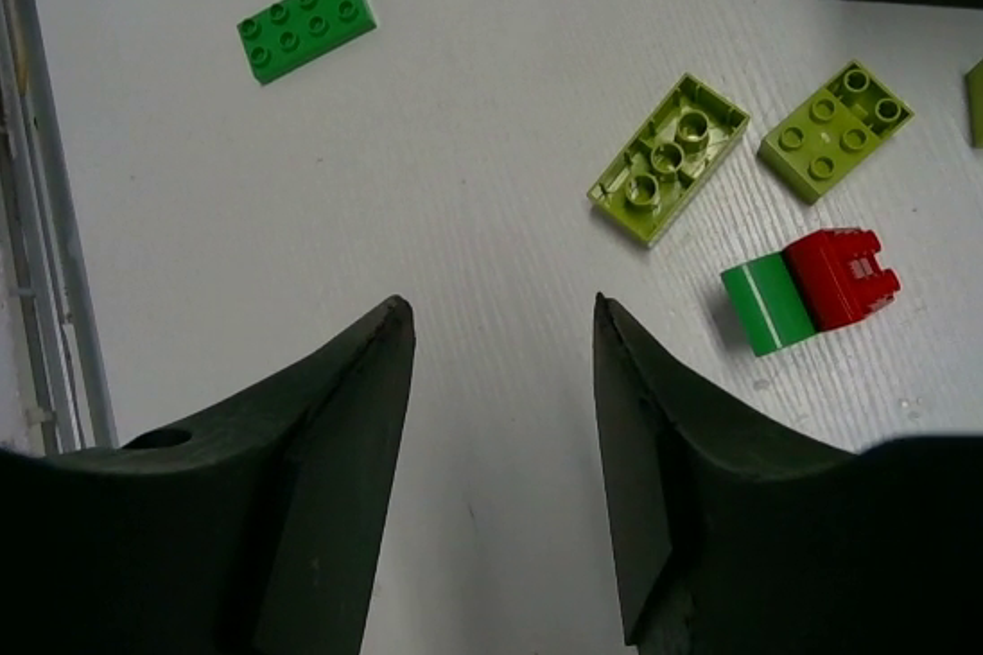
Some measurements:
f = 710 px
Once the picture is given a quarter turn to the right, is the small red brick at (845, 277) positioned lower or higher than the lime flat bricks at (669, 155)?
lower
If the lime flat bricks at (669, 155) and the small red brick at (845, 277) swapped places, which way would the small red brick at (845, 277) have to move across the image, right or left?
left
Moving your eyes downward from the top of the picture, which do you hit first: the small red brick at (845, 277) or the lime flat bricks at (669, 155)?
the lime flat bricks
